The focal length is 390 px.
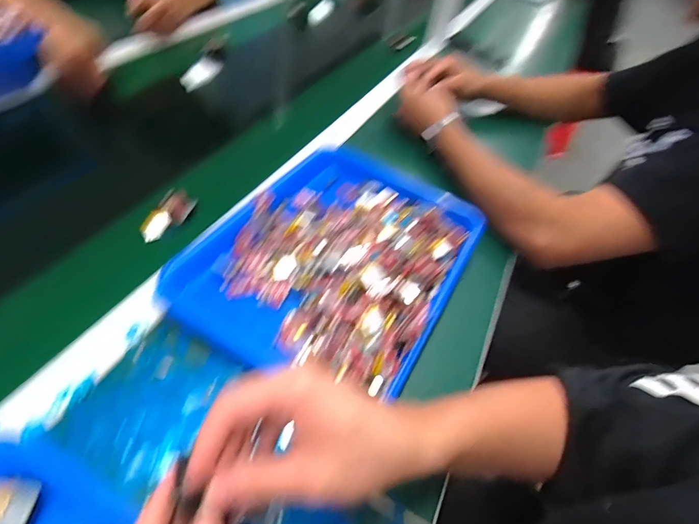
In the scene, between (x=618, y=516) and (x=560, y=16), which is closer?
(x=618, y=516)

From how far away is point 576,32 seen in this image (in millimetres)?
1841

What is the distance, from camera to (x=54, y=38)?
565 millimetres

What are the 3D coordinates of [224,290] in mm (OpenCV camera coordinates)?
(-129, 30, 401)

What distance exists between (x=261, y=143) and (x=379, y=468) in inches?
33.36

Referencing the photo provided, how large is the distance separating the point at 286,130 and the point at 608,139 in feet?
2.175

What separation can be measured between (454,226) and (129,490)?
436 mm

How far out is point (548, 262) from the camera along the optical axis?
1.658ft

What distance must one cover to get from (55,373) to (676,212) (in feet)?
2.204

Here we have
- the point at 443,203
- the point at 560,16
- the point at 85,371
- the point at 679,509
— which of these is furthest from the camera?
the point at 560,16

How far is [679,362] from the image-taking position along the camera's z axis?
0.687 metres

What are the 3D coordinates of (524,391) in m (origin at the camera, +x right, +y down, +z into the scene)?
(0.145, 0.108, 0.331)

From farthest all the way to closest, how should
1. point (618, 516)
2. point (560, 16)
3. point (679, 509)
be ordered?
point (560, 16), point (618, 516), point (679, 509)

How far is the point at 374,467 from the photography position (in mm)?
212

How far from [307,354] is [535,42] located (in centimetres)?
216.8

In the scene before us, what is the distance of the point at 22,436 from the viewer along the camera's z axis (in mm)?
286

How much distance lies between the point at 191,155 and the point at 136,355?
97.6 cm

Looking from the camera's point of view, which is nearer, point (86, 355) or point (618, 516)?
point (618, 516)

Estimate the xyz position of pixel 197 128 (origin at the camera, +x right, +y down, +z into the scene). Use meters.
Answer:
(-0.448, -0.392, 1.151)

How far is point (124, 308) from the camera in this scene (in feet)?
1.218

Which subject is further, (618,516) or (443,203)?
(443,203)

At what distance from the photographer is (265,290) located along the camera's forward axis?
1.315 ft

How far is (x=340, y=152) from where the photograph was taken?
549 mm
